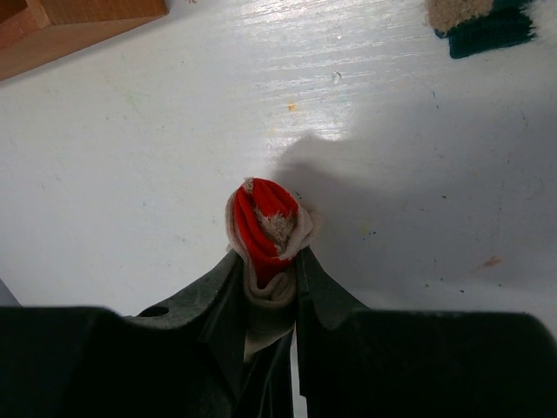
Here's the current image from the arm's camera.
Tell me if point (307, 198) is nearer to the camera than 27 cm.
Answer:
yes
How far does point (359, 96) lie from the point of view of this shot in cm? Number only.
Answer:
12
How far off is point (469, 300) from whoever took this picture in cm? Number only.
Answer:
14
Need depth of point (191, 29) from the camera. Use cm. Number only.
Answer:
13
Please tell me the depth of point (168, 313) as seen from the camera. Use cm. Number only.
Answer:
7
Which is at less depth: point (26, 144) or point (157, 56)?
Answer:
point (157, 56)
